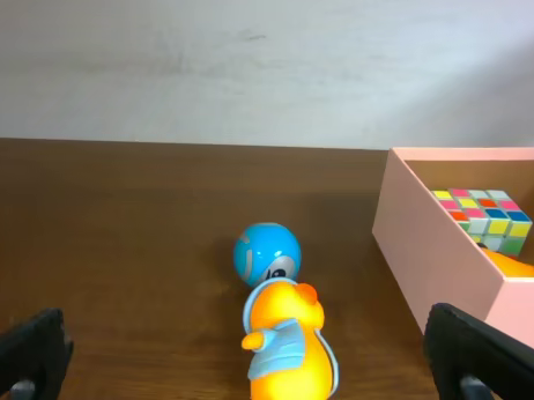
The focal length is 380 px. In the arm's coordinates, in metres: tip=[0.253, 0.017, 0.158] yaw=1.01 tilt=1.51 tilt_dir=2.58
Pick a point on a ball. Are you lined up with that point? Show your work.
Ball: at (266, 249)
Spot straight below the gripper: below the image
Gap right in the image ≈ 0.014 m
Gap up in the image ≈ 0.185 m
Image right, in the arm's axes = (cos(yaw), sin(yaw)) = (cos(1.01), sin(1.01)) = (0.532, 0.847)
Image up, in the arm's axes = (-sin(yaw), cos(yaw)) = (-0.847, 0.532)
Move = gap right * image right + gap up * image up = 0.014 * (0.532, 0.847) + 0.185 * (-0.847, 0.532) = (-0.149, 0.110) m
New position = tip + move = (0.253, 0.017) + (-0.149, 0.110) = (0.104, 0.127) m
Length of the move = sqrt((-0.149)^2 + 0.110^2) = 0.185 m
Lined up (within 0.02 m)? 0.185 >= 0.02, so no
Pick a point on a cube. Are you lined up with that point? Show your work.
Cube: at (520, 220)
Spot straight below the gripper: below the image
Gap right in the image ≈ 0.249 m
Gap up in the image ≈ 0.220 m
Image right, in the arm's axes = (cos(yaw), sin(yaw)) = (cos(1.01), sin(1.01)) = (0.532, 0.847)
Image up, in the arm's axes = (-sin(yaw), cos(yaw)) = (-0.847, 0.532)
Move = gap right * image right + gap up * image up = 0.249 * (0.532, 0.847) + 0.220 * (-0.847, 0.532) = (-0.054, 0.328) m
New position = tip + move = (0.253, 0.017) + (-0.054, 0.328) = (0.199, 0.345) m
Length of the move = sqrt((-0.054)^2 + 0.328^2) = 0.332 m
Lined up (within 0.02 m)? 0.332 >= 0.02, so no
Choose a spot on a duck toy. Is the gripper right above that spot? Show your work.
Duck toy: at (294, 370)
Spot straight below the gripper: below the image
Gap right in the image ≈ 0.027 m
Gap up in the image ≈ 0.075 m
Image right, in the arm's axes = (cos(yaw), sin(yaw)) = (cos(1.01), sin(1.01)) = (0.532, 0.847)
Image up, in the arm's axes = (-sin(yaw), cos(yaw)) = (-0.847, 0.532)
Move = gap right * image right + gap up * image up = 0.027 * (0.532, 0.847) + 0.075 * (-0.847, 0.532) = (-0.049, 0.063) m
New position = tip + move = (0.253, 0.017) + (-0.049, 0.063) = (0.204, 0.080) m
Length of the move = sqrt((-0.049)^2 + 0.063^2) = 0.080 m
Lined up (within 0.02 m)? 0.080 >= 0.02, so no
